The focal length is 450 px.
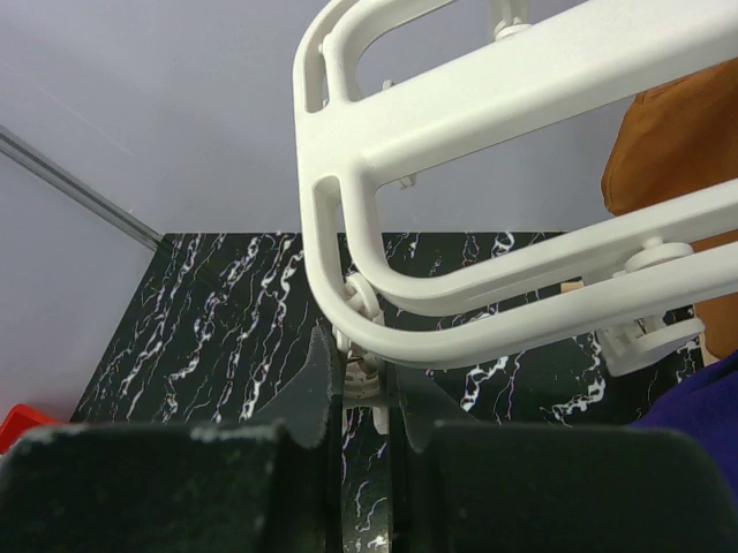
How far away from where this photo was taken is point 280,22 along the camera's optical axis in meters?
0.409

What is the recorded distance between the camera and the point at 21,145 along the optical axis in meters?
0.749

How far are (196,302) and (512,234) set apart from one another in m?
0.564

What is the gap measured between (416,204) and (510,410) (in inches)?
11.48

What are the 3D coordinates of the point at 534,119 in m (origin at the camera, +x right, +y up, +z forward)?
(0.039, 0.039, 0.108)

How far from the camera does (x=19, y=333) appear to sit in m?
0.778

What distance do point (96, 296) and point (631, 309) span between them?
100.6 cm

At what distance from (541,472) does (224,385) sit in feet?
2.406

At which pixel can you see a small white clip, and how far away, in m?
[362,366], 0.120 m

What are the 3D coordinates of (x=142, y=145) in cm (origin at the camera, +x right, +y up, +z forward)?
(-34.0, 20.0, 65.9)

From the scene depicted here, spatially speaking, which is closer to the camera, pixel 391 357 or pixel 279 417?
pixel 279 417

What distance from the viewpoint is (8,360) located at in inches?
30.24

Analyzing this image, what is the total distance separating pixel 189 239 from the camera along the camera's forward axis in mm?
924

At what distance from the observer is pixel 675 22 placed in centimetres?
9.5

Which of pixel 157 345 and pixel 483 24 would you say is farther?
pixel 157 345

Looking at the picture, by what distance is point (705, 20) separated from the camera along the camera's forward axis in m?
0.093

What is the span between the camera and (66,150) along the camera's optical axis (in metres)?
0.735

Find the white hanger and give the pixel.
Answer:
(461,127)

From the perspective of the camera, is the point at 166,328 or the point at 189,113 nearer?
the point at 189,113
